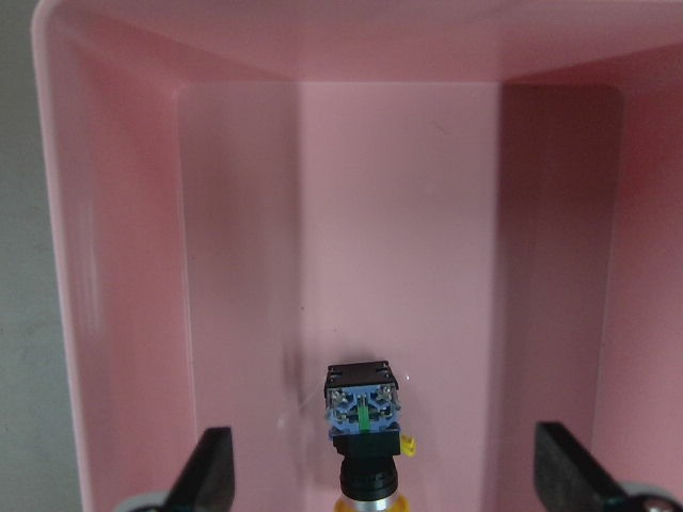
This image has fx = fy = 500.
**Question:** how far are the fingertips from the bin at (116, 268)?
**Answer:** 4.3in

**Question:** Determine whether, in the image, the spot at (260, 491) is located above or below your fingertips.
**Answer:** below

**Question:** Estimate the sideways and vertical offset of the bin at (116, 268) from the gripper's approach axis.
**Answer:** left: 3.7in, up: 2.0in

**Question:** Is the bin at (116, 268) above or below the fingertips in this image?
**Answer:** above

